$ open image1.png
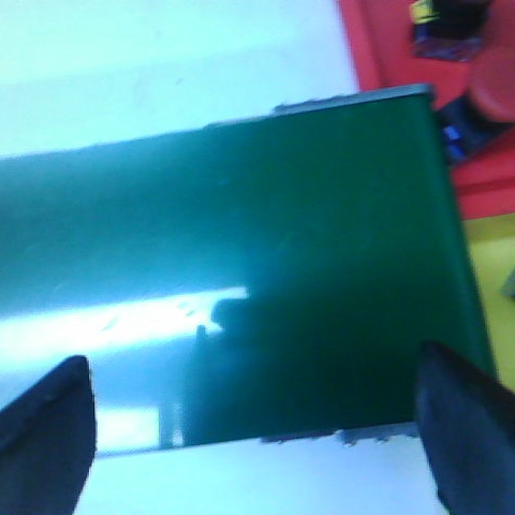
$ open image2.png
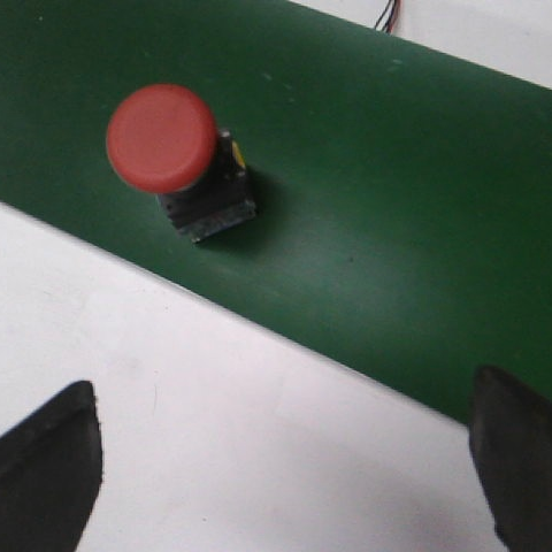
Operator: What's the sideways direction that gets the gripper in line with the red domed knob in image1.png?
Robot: Right.
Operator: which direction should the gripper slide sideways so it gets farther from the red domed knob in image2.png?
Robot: Right.
